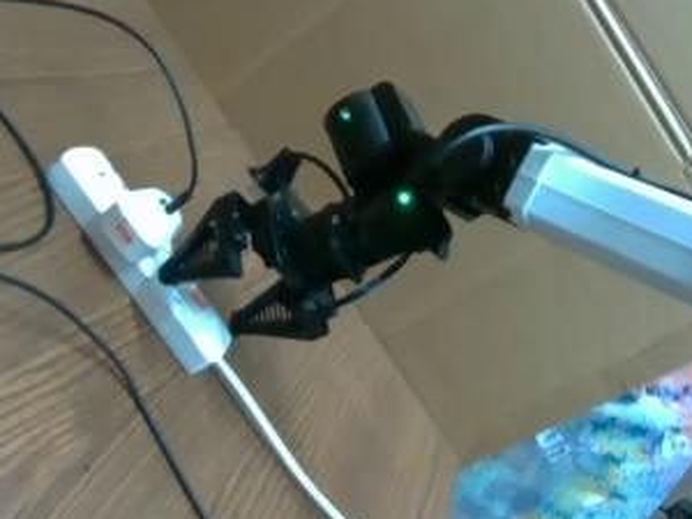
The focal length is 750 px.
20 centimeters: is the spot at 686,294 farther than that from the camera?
Yes.

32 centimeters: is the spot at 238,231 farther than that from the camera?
Yes.

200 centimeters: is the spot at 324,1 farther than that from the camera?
No.

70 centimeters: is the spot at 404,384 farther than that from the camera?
Yes.

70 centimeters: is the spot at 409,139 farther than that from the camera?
No.

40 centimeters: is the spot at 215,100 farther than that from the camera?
Yes.

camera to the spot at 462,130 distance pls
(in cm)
52.7 centimeters.

